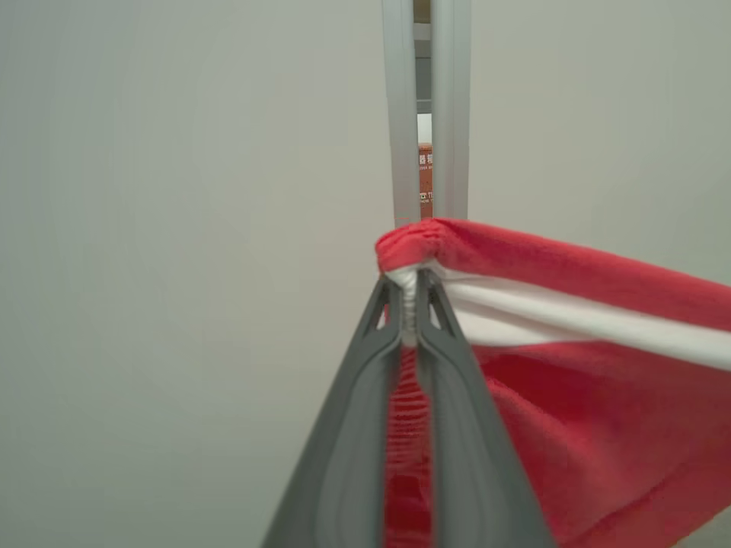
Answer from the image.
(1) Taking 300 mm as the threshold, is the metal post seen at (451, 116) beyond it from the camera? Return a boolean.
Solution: true
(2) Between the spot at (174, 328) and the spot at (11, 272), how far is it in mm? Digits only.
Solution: 145
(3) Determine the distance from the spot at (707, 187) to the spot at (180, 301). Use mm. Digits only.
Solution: 657
